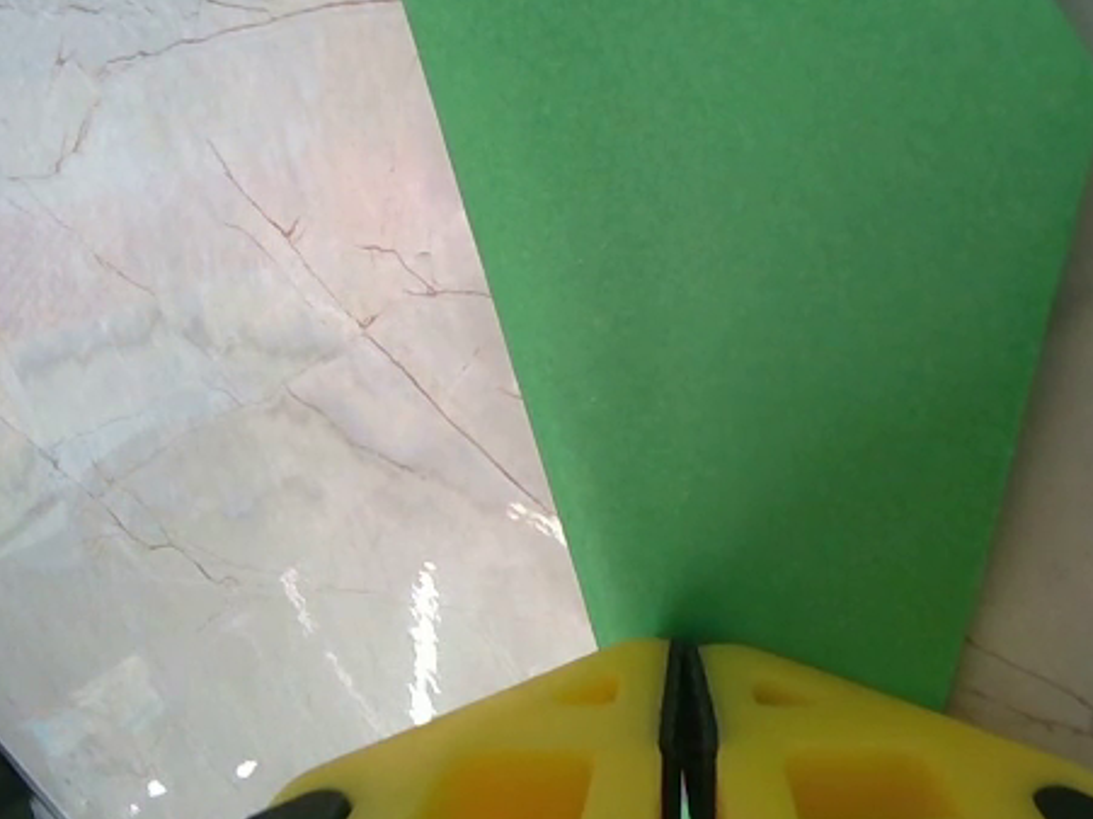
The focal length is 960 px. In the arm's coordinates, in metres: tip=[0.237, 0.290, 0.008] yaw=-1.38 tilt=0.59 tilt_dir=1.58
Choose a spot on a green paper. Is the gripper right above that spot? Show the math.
Green paper: pixel (767, 95)
Spot straight below the gripper: (700, 680)
Error right in the picture ~ 0.009 m
Error up in the picture ~ 0.057 m
Picture right, in the arm's axes = (cos(yaw), sin(yaw)) = (cos(-1.38), sin(-1.38)) = (0.190, -0.982)
Picture up, in the arm's axes = (-sin(yaw), cos(yaw)) = (0.982, 0.190)
Move = error right * picture right + error up * picture up = 0.009 * (0.190, -0.982) + 0.057 * (0.982, 0.190) = (0.058, 0.002) m
Target = tip + move = (0.237, 0.290) + (0.058, 0.002) = (0.295, 0.292) m
Length of the move = sqrt(0.058**2 + 0.002**2) = 0.058 m
Lined up (within 0.02 m)? 0.058 >= 0.02, so no
